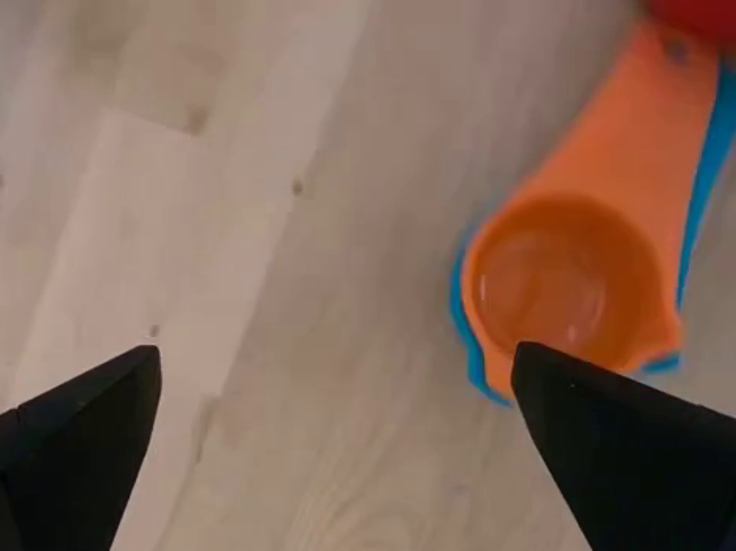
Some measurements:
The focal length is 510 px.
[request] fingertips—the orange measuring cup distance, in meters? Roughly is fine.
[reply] 0.11 m
